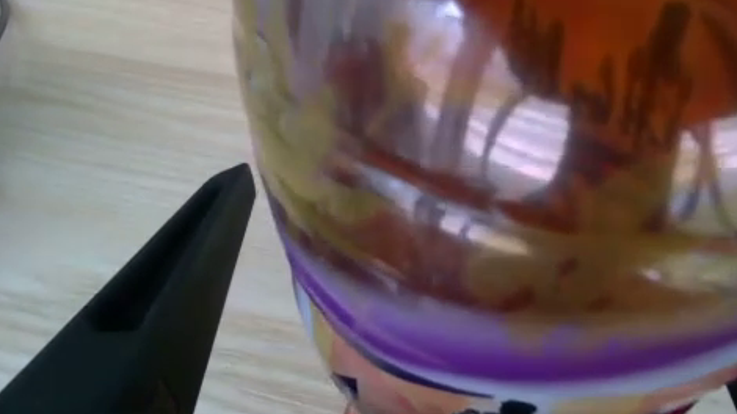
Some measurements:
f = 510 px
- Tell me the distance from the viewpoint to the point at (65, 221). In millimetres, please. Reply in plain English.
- In camera coordinates, the point at (65, 221) has a depth of 249 mm.
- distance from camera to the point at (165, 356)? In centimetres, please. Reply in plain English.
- In camera coordinates, the point at (165, 356) has a depth of 8.1 cm.
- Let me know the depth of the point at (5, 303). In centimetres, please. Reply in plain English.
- From the lens, the point at (5, 303) is about 22.3 cm away.
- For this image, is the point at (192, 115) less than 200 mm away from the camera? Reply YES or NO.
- NO
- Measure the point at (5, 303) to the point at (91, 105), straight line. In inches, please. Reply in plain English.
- From the point at (5, 303) to the point at (91, 105) it is 4.9 in.
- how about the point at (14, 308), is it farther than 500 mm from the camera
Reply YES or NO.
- NO
